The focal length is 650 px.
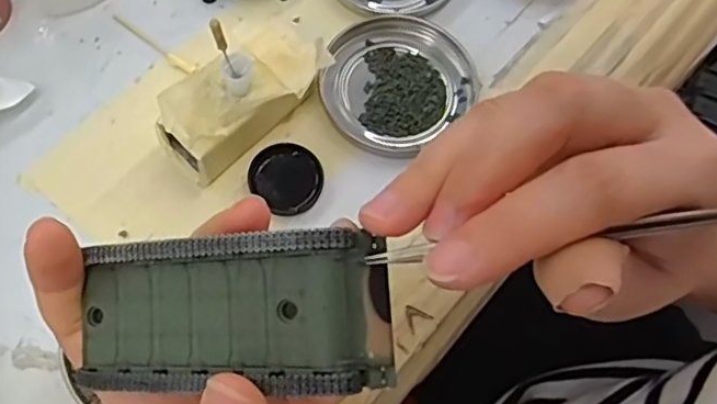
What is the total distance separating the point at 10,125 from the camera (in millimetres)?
312

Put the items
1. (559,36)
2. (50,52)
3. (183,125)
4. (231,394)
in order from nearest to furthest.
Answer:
(231,394) → (183,125) → (50,52) → (559,36)

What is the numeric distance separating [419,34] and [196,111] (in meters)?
0.131

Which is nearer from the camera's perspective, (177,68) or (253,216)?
(253,216)

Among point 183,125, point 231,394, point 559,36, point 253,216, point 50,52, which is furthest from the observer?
point 559,36

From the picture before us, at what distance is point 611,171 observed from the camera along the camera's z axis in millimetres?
166

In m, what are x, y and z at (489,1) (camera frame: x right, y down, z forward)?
(0.070, -0.111, 0.367)

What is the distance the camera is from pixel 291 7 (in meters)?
0.356

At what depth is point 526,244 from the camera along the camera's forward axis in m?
0.165

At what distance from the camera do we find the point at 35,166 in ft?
1.005

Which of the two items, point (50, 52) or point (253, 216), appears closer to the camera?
point (253, 216)

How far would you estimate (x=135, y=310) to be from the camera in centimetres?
19.3

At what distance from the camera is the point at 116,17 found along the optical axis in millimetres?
342

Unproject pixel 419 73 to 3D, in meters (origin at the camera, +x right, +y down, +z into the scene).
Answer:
(0.030, -0.068, 0.345)

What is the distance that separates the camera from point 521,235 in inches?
6.48

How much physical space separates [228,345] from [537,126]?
101 millimetres

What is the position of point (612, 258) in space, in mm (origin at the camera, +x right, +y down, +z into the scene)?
(59, 13, 162)

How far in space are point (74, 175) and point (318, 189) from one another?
12.0 centimetres

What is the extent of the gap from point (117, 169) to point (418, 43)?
0.557 ft

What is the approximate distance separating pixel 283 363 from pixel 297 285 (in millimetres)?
21

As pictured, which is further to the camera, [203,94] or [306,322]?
[203,94]

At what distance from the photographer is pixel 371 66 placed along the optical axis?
347 mm

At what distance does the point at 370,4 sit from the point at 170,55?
0.371 feet
